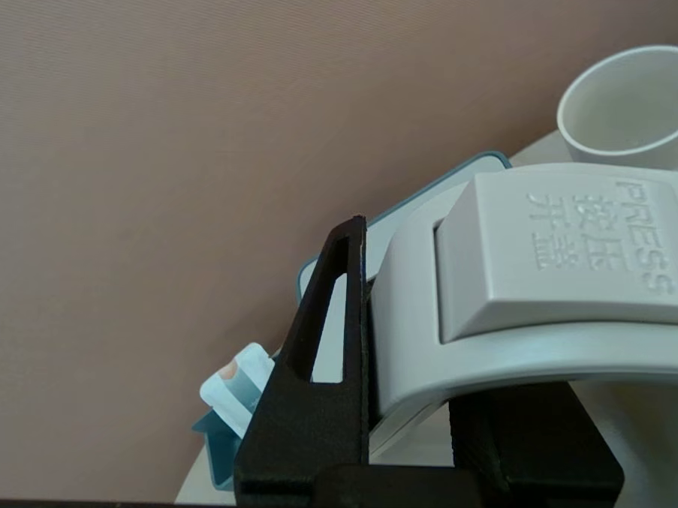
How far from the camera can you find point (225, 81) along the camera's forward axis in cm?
30.1

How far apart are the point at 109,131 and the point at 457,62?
235 millimetres

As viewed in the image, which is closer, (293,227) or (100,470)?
(293,227)

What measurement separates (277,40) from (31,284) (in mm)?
237

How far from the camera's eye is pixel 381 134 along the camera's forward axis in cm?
36.5

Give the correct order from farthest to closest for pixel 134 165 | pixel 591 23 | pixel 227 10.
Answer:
pixel 591 23 > pixel 134 165 > pixel 227 10

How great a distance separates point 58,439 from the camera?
0.46 meters

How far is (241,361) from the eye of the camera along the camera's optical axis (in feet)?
1.29

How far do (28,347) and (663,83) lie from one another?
18.48 inches

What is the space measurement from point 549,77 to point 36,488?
603 mm

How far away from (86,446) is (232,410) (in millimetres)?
183

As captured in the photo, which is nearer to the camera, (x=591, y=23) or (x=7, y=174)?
(x=7, y=174)

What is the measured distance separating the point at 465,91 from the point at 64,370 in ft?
1.27

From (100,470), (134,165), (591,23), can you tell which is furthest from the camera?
(100,470)

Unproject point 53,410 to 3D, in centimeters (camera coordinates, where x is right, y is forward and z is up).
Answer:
(-24.6, 43.1, -13.5)

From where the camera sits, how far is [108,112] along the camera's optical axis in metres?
0.29

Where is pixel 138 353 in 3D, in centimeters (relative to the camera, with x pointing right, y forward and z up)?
(-17.1, 42.5, -8.5)

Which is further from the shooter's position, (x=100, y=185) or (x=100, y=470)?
(x=100, y=470)

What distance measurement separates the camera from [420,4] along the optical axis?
12.15 inches

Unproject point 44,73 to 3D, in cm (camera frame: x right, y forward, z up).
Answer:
(-15.6, 26.6, 9.6)

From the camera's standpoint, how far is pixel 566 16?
13.70 inches

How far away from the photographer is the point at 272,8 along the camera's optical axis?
0.28m

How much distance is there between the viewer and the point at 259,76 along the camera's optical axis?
306 mm
